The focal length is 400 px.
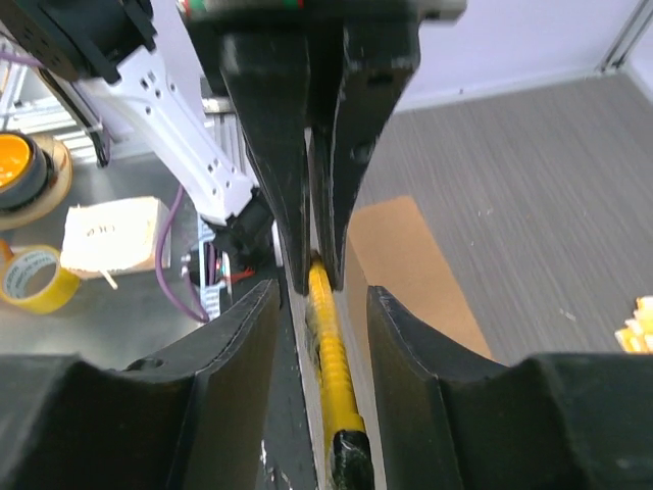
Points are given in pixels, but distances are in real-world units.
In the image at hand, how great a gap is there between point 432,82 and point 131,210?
0.60 metres

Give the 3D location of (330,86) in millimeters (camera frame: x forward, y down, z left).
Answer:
(130, -52, -1)

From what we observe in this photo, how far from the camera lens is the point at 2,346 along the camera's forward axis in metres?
0.57

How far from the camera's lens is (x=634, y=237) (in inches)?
23.44

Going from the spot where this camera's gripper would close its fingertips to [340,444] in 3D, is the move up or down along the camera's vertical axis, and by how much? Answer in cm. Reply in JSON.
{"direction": "down", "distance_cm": 3.5}

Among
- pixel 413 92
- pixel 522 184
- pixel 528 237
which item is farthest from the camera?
pixel 413 92

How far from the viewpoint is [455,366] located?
73 millimetres

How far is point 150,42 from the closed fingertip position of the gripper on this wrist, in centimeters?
31.8

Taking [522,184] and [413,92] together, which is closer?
[522,184]

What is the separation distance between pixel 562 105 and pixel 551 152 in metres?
0.12

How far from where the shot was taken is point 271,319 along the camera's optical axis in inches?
5.27

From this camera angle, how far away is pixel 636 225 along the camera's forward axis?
1.983 ft

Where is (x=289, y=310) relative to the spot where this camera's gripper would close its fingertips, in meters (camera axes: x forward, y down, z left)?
(0.425, 0.077, 0.053)

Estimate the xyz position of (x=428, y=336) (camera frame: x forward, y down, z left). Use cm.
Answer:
(9.3, 2.1, -2.3)

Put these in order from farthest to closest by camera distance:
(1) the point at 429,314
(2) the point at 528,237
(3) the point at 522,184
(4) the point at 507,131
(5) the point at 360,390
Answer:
1. (4) the point at 507,131
2. (3) the point at 522,184
3. (2) the point at 528,237
4. (5) the point at 360,390
5. (1) the point at 429,314

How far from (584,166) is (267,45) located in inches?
28.28

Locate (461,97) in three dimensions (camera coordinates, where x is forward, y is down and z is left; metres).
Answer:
(0.758, -0.281, -0.255)

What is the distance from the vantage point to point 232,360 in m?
0.08

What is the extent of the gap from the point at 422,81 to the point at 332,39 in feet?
2.43

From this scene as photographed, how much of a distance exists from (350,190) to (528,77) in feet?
2.70

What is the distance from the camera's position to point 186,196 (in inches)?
26.58

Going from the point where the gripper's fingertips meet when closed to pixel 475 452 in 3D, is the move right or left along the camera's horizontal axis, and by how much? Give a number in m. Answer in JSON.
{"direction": "right", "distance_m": 0.022}

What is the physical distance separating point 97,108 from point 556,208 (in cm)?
79.0

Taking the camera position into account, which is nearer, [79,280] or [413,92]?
[79,280]

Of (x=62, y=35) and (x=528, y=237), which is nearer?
(x=62, y=35)

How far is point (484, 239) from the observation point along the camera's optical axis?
1.999 ft

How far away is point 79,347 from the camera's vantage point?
1.854 ft
